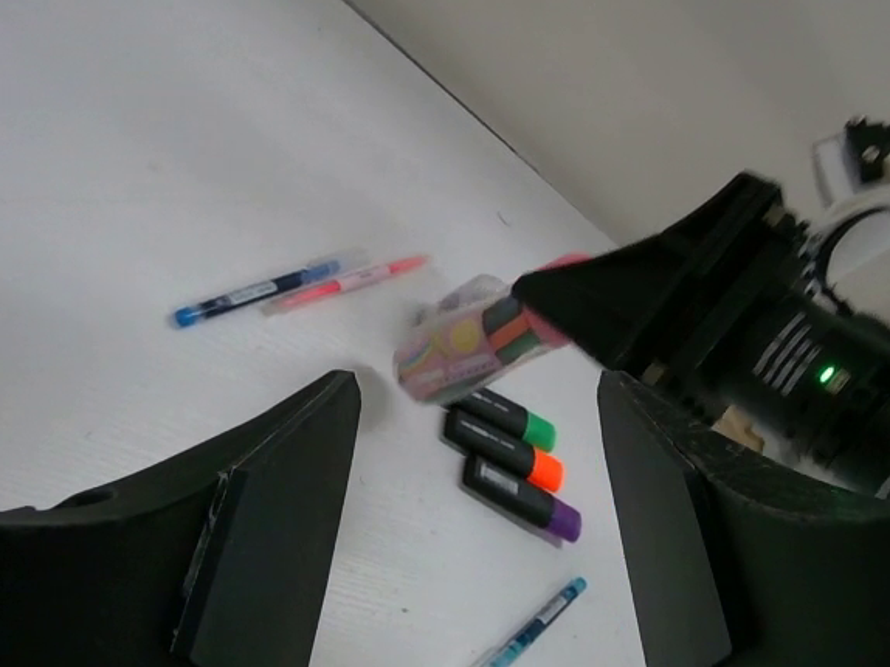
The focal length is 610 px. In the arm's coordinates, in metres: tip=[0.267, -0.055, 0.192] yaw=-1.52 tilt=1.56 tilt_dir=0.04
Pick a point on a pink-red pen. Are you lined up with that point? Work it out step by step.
Pink-red pen: pixel (374, 275)
Where the gripper would land if lowered straight down: (171, 553)
Error right in the image ≈ 0.069 m
Error up in the image ≈ 0.197 m
Image right, in the arm's axes = (cos(yaw), sin(yaw)) = (cos(-1.52), sin(-1.52)) = (0.051, -0.999)
Image up, in the arm's axes = (-sin(yaw), cos(yaw)) = (0.999, 0.051)
Move = error right × image right + error up × image up = 0.069 × (0.051, -0.999) + 0.197 × (0.999, 0.051) = (0.200, -0.059) m
New position = tip + move = (0.267, -0.055) + (0.200, -0.059) = (0.467, -0.114) m
Length of the move = √(0.200² + (-0.059)²) = 0.209 m
Lined up (within 0.02 m)? 0.209 ≥ 0.02, so no
